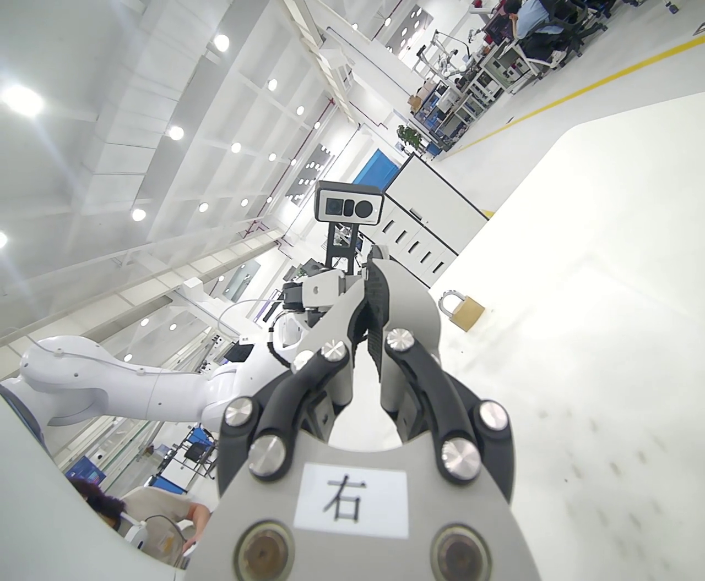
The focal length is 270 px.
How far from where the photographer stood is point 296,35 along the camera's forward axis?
3500 mm

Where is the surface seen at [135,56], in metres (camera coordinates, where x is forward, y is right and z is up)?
(2.057, -1.839, 1.798)

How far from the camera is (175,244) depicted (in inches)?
157.95

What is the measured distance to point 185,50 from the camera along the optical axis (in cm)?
239.3

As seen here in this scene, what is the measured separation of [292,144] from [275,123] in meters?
1.070

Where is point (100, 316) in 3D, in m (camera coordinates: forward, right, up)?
(3.092, -3.150, -0.603)

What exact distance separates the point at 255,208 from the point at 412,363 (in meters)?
5.898

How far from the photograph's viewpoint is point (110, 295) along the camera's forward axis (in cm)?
337.4

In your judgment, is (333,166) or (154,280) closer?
(154,280)

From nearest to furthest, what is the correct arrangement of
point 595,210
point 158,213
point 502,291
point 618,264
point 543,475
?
point 543,475 → point 618,264 → point 595,210 → point 502,291 → point 158,213

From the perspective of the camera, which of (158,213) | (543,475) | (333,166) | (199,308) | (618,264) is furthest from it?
(333,166)

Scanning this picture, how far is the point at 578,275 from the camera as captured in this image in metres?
0.253

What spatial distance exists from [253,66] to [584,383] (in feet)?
14.255

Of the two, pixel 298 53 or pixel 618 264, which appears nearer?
pixel 618 264

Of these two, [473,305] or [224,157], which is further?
[224,157]

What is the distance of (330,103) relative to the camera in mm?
5457

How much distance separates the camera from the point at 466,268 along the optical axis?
1.585 ft

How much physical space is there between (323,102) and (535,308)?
6.229 m

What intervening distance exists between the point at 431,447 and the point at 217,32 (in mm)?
3747

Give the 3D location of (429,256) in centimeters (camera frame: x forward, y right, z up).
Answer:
(167.7, 49.5, 9.0)

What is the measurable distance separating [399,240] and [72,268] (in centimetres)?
359.3

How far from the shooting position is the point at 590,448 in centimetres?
15.7

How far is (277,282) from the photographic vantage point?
5.307 meters
